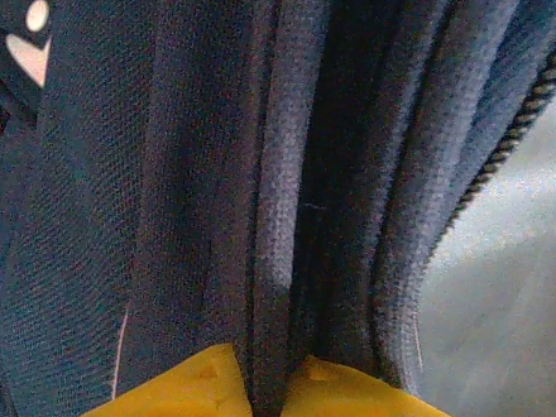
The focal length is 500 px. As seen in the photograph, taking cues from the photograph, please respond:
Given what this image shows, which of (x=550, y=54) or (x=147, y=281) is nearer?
(x=550, y=54)

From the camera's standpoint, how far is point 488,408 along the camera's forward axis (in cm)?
19.5

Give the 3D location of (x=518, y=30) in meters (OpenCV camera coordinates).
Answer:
(0.030, -0.022, 0.064)

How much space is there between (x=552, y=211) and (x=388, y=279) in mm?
149

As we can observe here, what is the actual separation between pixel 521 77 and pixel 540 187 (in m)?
0.140

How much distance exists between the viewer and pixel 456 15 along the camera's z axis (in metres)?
0.061

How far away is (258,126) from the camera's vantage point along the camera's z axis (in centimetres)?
6.7

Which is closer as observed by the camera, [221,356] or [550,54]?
[550,54]

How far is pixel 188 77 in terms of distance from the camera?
10.1 cm

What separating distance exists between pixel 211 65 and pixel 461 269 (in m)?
0.134

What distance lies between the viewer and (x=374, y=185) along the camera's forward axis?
0.069 metres

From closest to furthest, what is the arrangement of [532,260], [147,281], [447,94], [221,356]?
[447,94]
[221,356]
[147,281]
[532,260]

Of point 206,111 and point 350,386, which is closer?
point 350,386

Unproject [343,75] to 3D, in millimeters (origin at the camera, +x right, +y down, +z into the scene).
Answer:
(9, -19, 73)

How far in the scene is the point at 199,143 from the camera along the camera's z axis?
0.103 metres

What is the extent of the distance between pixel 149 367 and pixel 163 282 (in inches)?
0.86

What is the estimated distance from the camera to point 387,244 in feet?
0.234

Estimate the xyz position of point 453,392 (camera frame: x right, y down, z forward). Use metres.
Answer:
(0.066, 0.070, 0.195)

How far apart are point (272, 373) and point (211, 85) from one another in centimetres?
5.7

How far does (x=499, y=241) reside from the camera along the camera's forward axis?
192 mm

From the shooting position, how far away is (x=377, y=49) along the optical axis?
0.228 ft

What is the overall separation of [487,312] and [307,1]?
0.167 metres

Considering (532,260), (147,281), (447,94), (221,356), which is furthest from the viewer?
(532,260)
